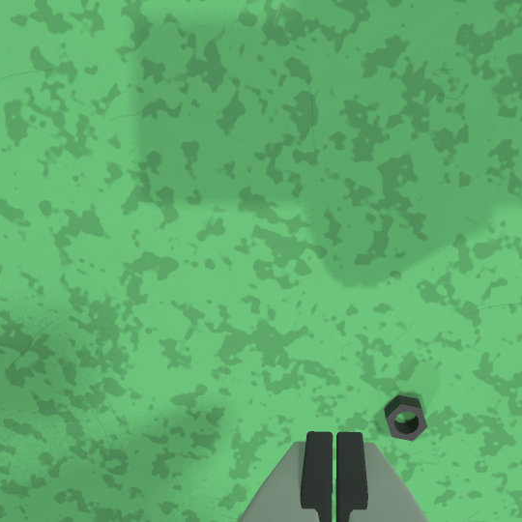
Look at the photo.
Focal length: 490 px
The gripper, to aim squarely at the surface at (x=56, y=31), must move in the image up.
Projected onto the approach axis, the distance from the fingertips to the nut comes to 7 cm.
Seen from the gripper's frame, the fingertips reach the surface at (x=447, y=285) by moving 4 cm to the right, 2 cm up and 7 cm forward.
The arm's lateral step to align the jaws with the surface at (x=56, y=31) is 8 cm to the left.
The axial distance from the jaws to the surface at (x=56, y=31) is 7 cm.
